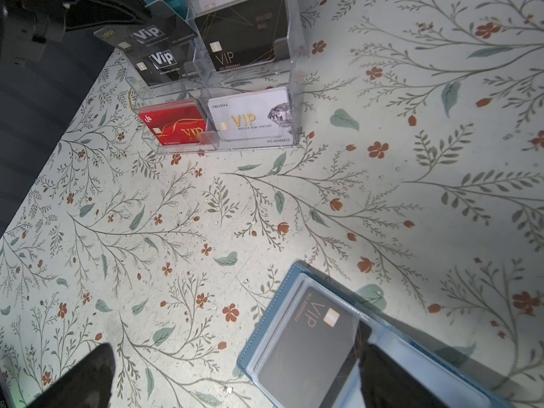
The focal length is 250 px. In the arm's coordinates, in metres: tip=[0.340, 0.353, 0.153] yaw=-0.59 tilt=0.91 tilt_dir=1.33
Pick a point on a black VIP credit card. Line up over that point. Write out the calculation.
Black VIP credit card: at (242, 30)
Spot straight below the gripper: (298, 336)
Offset right in the picture ≈ -0.015 m
Offset up in the picture ≈ 0.247 m
Picture right, in the arm's axes = (cos(yaw), sin(yaw)) = (cos(-0.59), sin(-0.59)) = (0.831, -0.556)
Picture up, in the arm's axes = (-sin(yaw), cos(yaw)) = (0.556, 0.831)
Move = offset right × picture right + offset up × picture up = -0.015 × (0.831, -0.556) + 0.247 × (0.556, 0.831) = (0.125, 0.214) m
Goal = tip + move = (0.340, 0.353) + (0.125, 0.214) = (0.465, 0.567) m
Length of the move = √(0.125² + 0.214²) = 0.248 m
Lined up already (within 0.02 m)? 0.248 ≥ 0.02, so no
